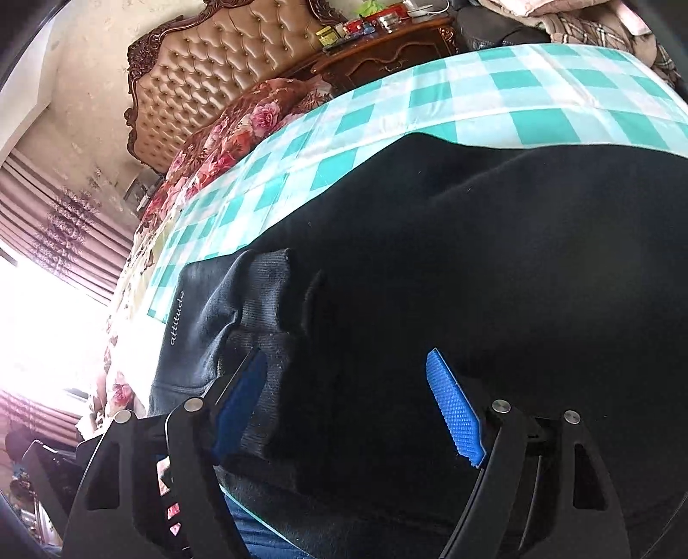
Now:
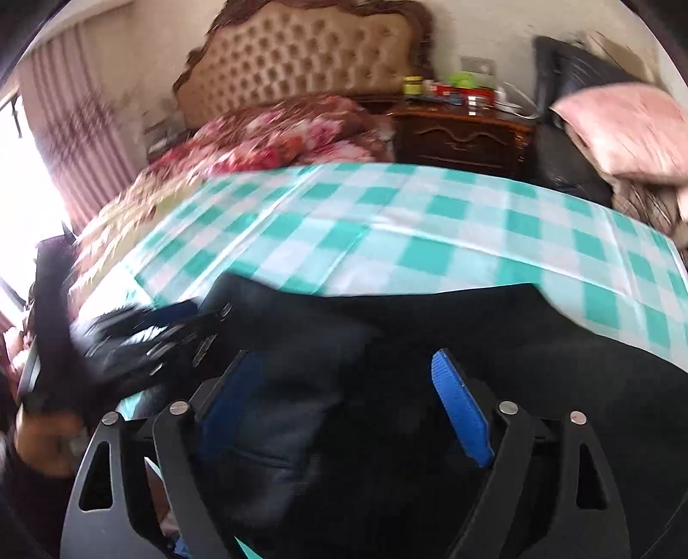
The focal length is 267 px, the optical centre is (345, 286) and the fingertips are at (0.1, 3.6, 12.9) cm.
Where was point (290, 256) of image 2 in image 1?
[237, 230]
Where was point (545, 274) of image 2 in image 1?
[461, 124]
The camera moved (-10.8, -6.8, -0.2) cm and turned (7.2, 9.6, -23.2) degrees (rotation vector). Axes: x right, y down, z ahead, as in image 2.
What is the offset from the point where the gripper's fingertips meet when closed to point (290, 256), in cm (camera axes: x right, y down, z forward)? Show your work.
In image 1: (237, 230)
Lens distortion: too large to triangulate
Depth ≈ 35.2 cm
Right of the camera ≈ -7.4 cm
Down from the camera ≈ -4.0 cm
Offset = (right, down, depth) - fingertips = (-7.4, -4.0, 35.2) - (0.1, 3.6, 12.9) = (-7.5, -7.6, 22.3) cm
Is that point where the fingertips would close? no
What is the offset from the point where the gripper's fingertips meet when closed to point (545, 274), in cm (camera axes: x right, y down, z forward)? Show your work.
In image 1: (461, 124)
Lens distortion: too large to triangulate
Depth ≈ 24.6 cm
Right of the camera ≈ 23.1 cm
Down from the camera ≈ -1.4 cm
Offset = (right, down, depth) - fingertips = (23.1, -1.4, 24.6) - (0.1, 3.6, 12.9) = (23.0, -5.0, 11.7) cm
Is that point where the fingertips would close? no
